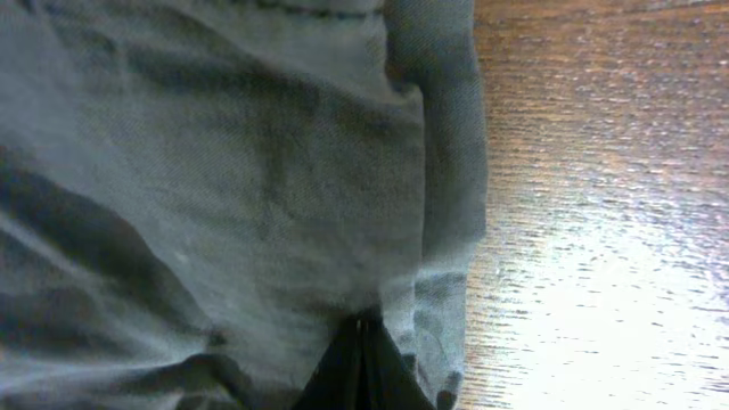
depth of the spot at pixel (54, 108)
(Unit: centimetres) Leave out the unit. 9
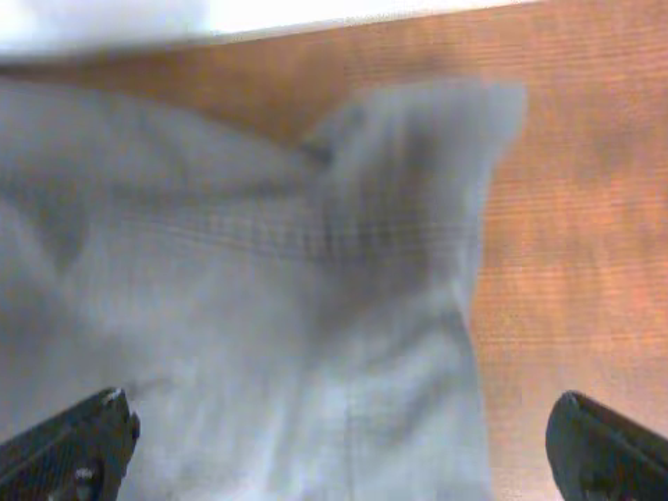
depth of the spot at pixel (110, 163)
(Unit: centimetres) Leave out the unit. 22
